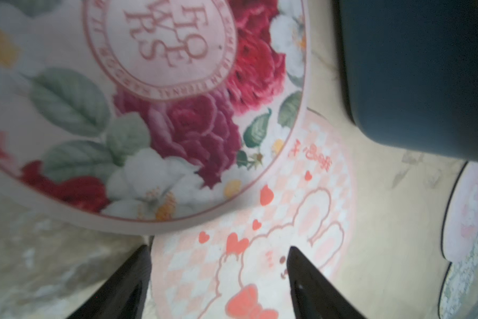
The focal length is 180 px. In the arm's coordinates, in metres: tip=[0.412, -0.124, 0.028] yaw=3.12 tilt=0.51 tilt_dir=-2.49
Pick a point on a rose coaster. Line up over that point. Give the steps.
Rose coaster: pixel (141, 110)
Spot straight below the gripper: (219, 245)
Error right in the picture ≈ -0.037 m
Error up in the picture ≈ 0.070 m
Picture right, in the arm's axes = (cos(yaw), sin(yaw)) = (cos(3.12), sin(3.12)) = (-1.000, 0.022)
Picture up, in the arm's axes = (-sin(yaw), cos(yaw)) = (-0.022, -1.000)
Move = error right · picture right + error up · picture up = -0.037 · (-1.000, 0.022) + 0.070 · (-0.022, -1.000) = (0.035, -0.071) m
New position = tip + move = (0.412, -0.124) + (0.035, -0.071) = (0.447, -0.195) m
Distance to move = √(0.035² + (-0.071)²) = 0.079 m
Lined up before moving (within 0.02 m)? 0.079 ≥ 0.02, so no
